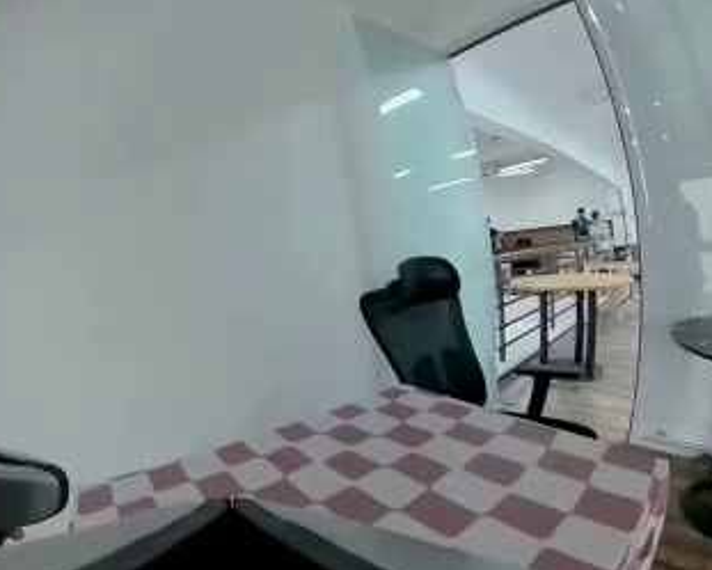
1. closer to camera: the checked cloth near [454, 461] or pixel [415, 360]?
the checked cloth near [454, 461]
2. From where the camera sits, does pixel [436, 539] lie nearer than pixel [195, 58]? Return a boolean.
true
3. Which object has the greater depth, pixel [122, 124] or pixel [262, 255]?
pixel [262, 255]
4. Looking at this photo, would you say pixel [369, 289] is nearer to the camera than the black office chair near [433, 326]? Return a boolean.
false
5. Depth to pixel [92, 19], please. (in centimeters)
86.2 cm
